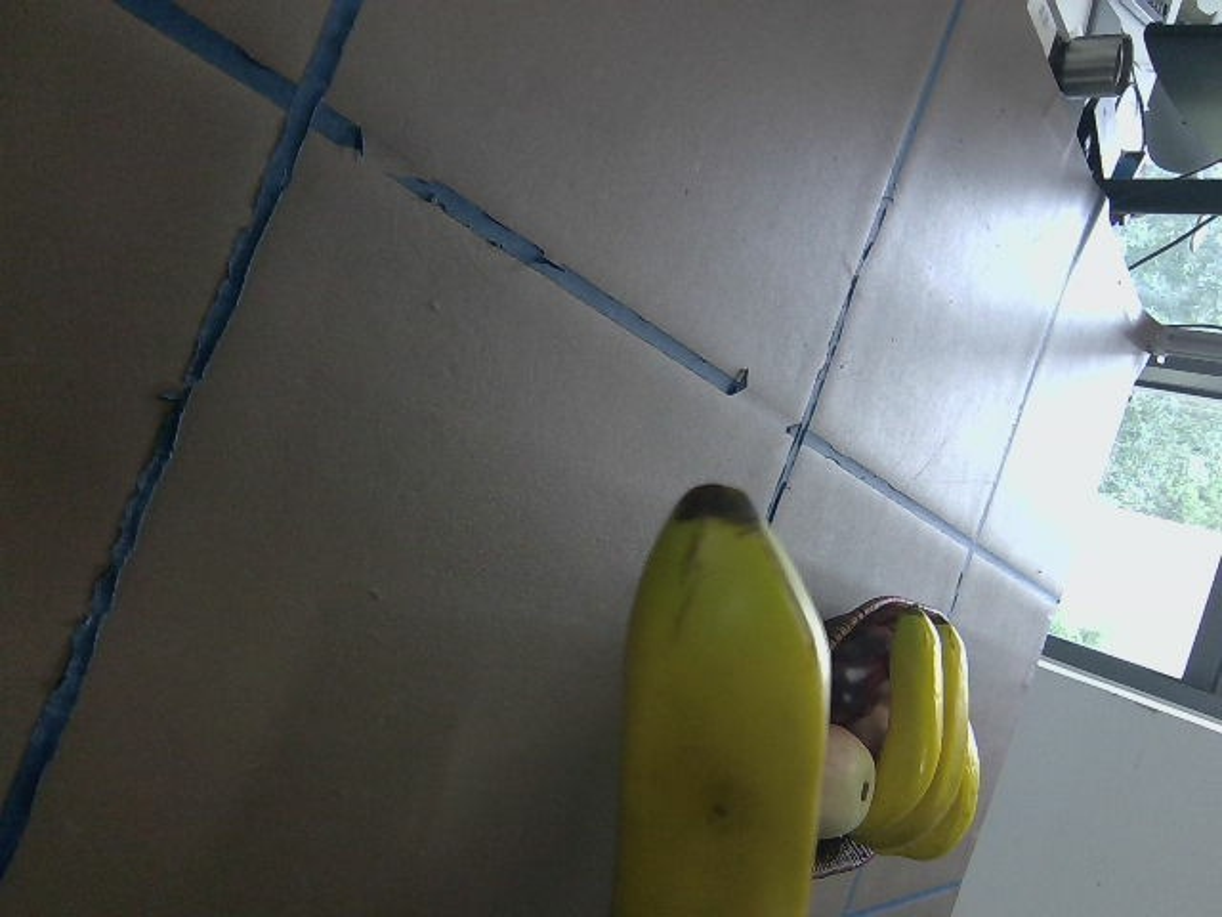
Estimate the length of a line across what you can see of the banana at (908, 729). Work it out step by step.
Actual span ≈ 14.7 cm
Edge pixels: (888, 825), (931, 623)
Span in pixels = sqrt((931 - 888)^2 + (825 - 623)^2) = 207 px
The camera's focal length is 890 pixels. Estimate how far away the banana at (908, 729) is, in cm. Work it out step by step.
Depth = focal length * actual span / span in pixels = 890 * 14.7 / 207 = 63.2 cm
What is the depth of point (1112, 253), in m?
1.02
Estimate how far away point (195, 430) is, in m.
0.31
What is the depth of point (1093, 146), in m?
0.98
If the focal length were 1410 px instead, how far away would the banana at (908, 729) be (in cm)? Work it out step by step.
Depth = focal length * actual span / span in pixels = 1410 * 14.7 / 207 = 100.1 cm
